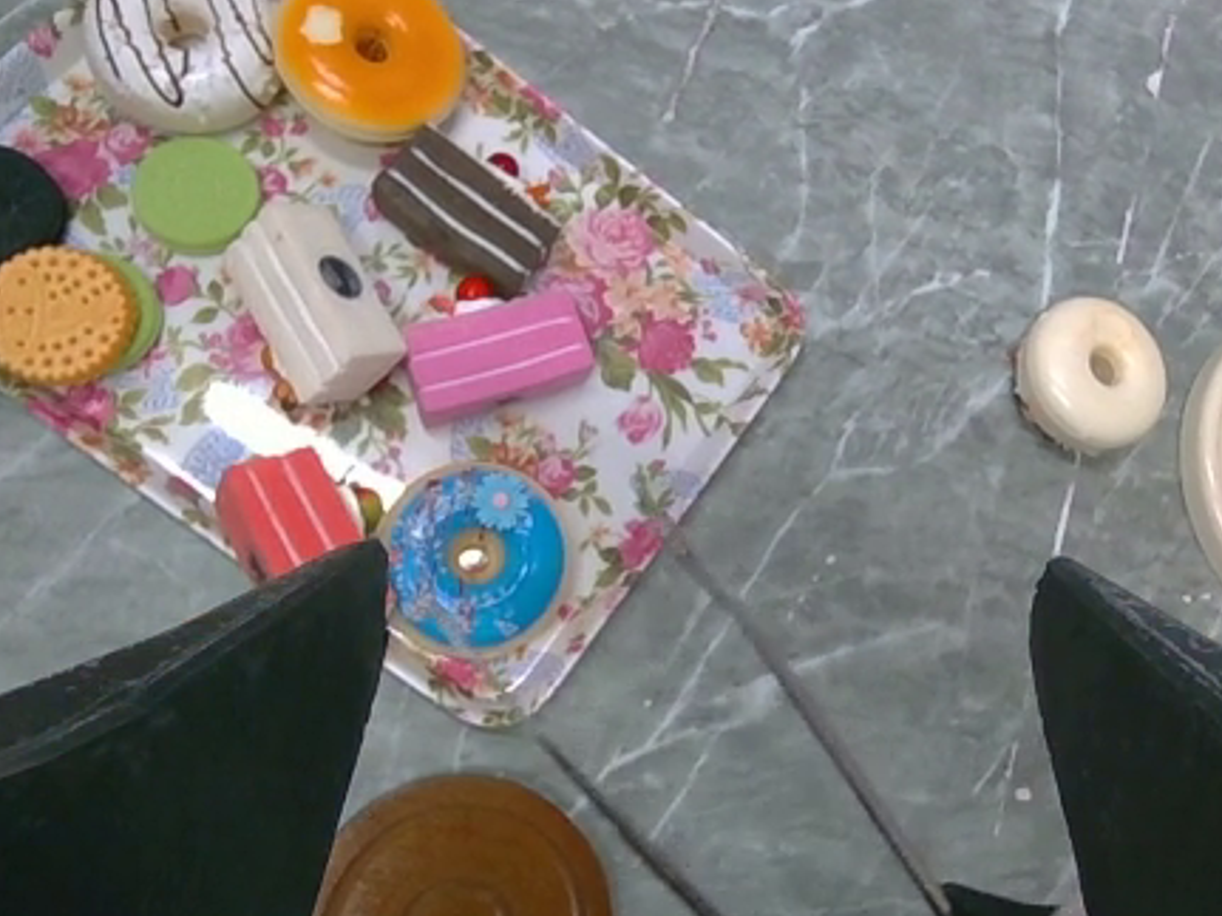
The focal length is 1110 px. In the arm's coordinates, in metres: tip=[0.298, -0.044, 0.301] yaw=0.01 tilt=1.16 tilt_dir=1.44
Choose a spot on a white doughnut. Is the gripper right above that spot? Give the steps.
White doughnut: at (171, 26)
Where the gripper would land: (499, 674)
Offset right in the picture ~ -0.139 m
Offset up in the picture ~ 0.231 m
Picture right, in the arm's axes = (cos(yaw), sin(yaw)) = (cos(0.01), sin(0.01)) = (1.000, 0.010)
Picture up, in the arm's axes = (-sin(yaw), cos(yaw)) = (-0.010, 1.000)
Move = offset right * picture right + offset up * picture up = -0.139 * (1.000, 0.010) + 0.231 * (-0.010, 1.000) = (-0.141, 0.230) m
Goal = tip + move = (0.298, -0.044) + (-0.141, 0.230) = (0.157, 0.186) m
Length of the move = sqrt((-0.141)**2 + 0.230**2) = 0.270 m
Lined up (within 0.02 m)? 0.270 >= 0.02, so no
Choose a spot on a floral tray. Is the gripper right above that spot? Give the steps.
Floral tray: at (693, 330)
Where the gripper would land: (499, 674)
Offset right in the picture ~ 0.069 m
Offset up in the picture ~ 0.141 m
Picture right, in the arm's axes = (cos(yaw), sin(yaw)) = (cos(0.01), sin(0.01)) = (1.000, 0.010)
Picture up, in the arm's axes = (-sin(yaw), cos(yaw)) = (-0.010, 1.000)
Move = offset right * picture right + offset up * picture up = 0.069 * (1.000, 0.010) + 0.141 * (-0.010, 1.000) = (0.068, 0.142) m
Goal = tip + move = (0.298, -0.044) + (0.068, 0.142) = (0.366, 0.098) m
Length of the move = sqrt(0.068**2 + 0.142**2) = 0.157 m
Lined up (within 0.02 m)? 0.157 >= 0.02, so no
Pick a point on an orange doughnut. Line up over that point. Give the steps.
Orange doughnut: at (367, 41)
Where the gripper would land: (499, 674)
Offset right in the picture ~ -0.069 m
Offset up in the picture ~ 0.236 m
Picture right, in the arm's axes = (cos(yaw), sin(yaw)) = (cos(0.01), sin(0.01)) = (1.000, 0.010)
Picture up, in the arm's axes = (-sin(yaw), cos(yaw)) = (-0.010, 1.000)
Move = offset right * picture right + offset up * picture up = -0.069 * (1.000, 0.010) + 0.236 * (-0.010, 1.000) = (-0.071, 0.235) m
Goal = tip + move = (0.298, -0.044) + (-0.071, 0.235) = (0.227, 0.191) m
Length of the move = sqrt((-0.071)**2 + 0.235**2) = 0.245 m
Lined up already (within 0.02 m)? 0.245 >= 0.02, so no
